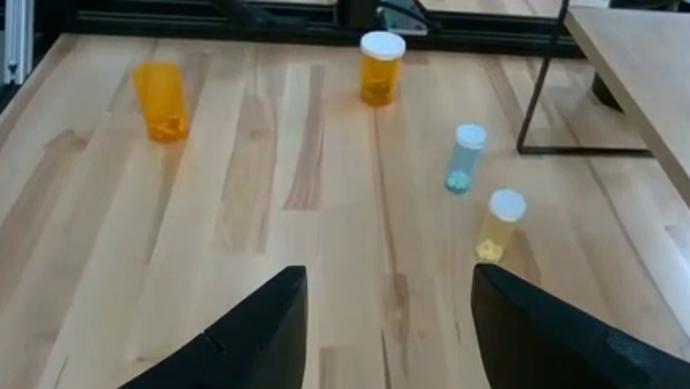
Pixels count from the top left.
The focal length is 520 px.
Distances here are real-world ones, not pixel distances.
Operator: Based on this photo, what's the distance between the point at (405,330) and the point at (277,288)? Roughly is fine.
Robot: ~0.29 m
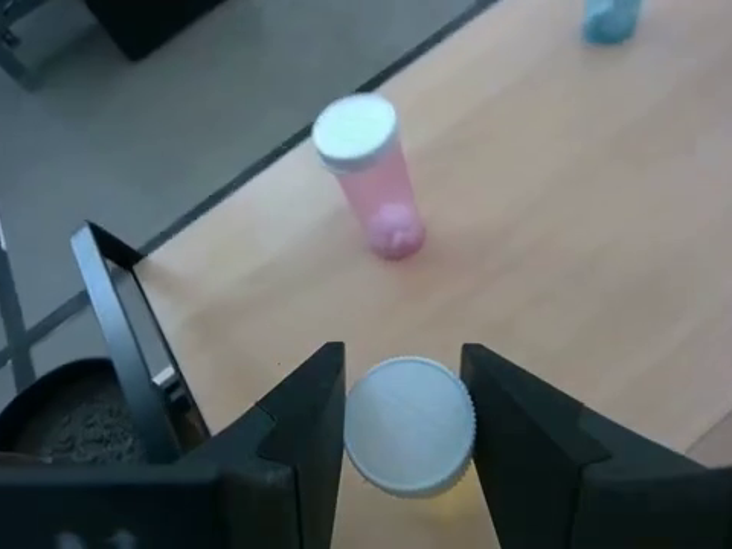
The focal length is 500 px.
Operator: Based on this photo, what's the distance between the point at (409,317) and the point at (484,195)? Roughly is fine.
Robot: ~0.06 m
